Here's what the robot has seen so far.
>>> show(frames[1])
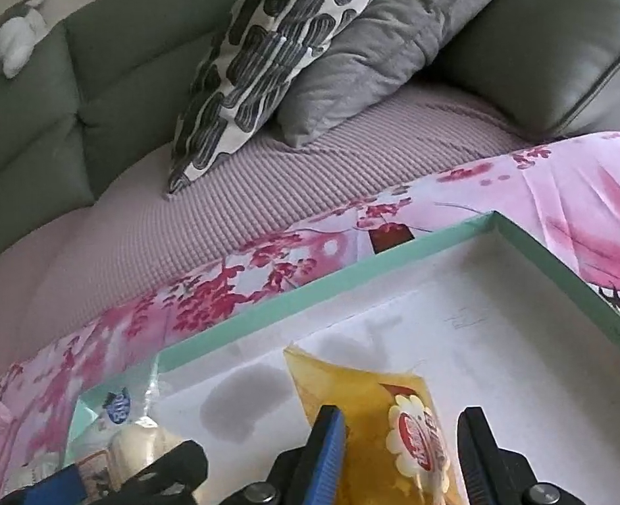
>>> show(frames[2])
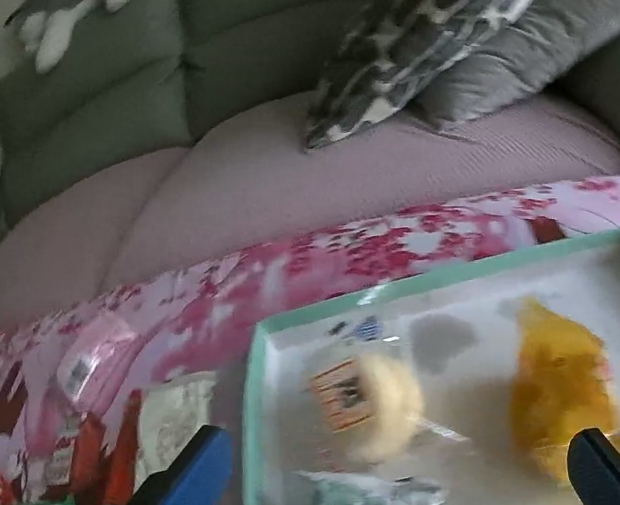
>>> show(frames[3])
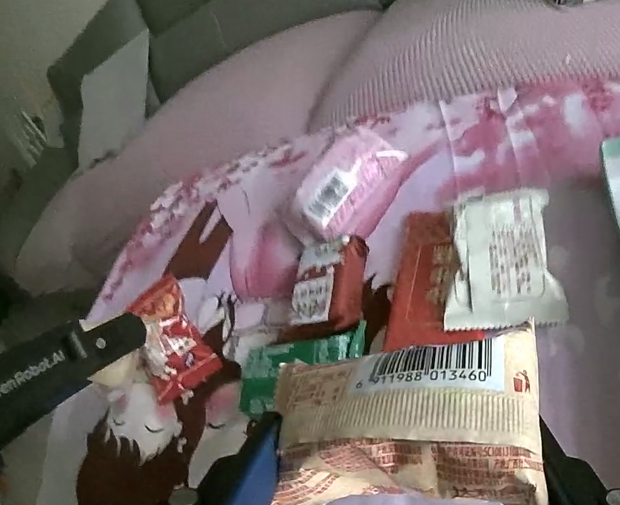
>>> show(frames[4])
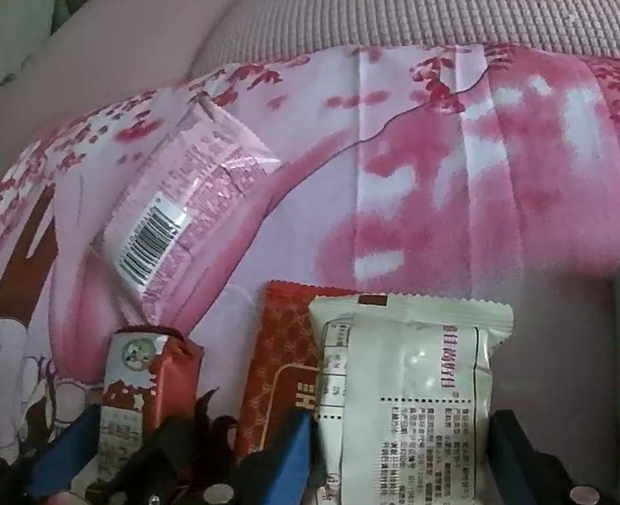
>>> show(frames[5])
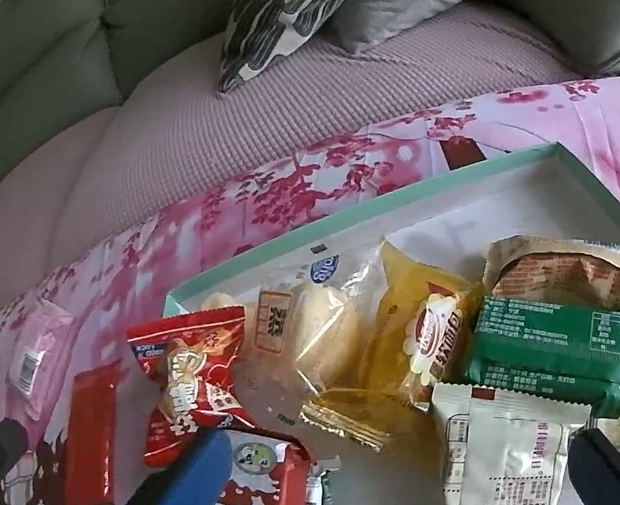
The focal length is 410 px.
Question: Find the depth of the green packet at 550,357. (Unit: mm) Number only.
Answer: 136

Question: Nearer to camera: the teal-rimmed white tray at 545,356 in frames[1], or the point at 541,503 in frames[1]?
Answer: point at 541,503 in frames[1]

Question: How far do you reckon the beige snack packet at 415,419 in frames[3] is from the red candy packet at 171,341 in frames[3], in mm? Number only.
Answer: 245

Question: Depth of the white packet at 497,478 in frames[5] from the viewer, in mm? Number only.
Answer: 126

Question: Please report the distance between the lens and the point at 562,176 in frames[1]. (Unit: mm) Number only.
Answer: 269

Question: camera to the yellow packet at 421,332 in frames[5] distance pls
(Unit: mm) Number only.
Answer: 159

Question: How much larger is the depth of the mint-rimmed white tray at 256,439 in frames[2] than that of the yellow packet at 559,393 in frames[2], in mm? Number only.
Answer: 64

